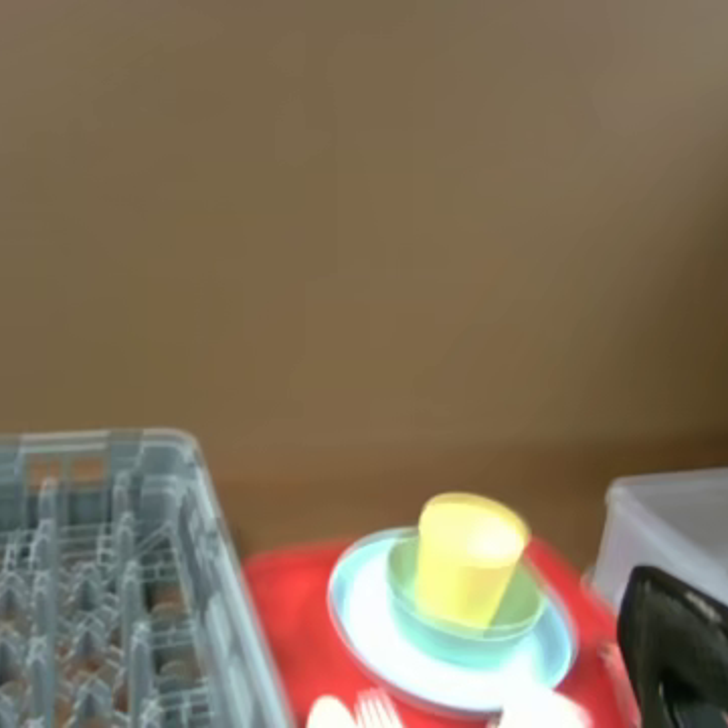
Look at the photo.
Question: What's the distance between the gripper's fingertips and the blue plate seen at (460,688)?
Answer: The gap between the jaw tips and the blue plate is about 41 centimeters.

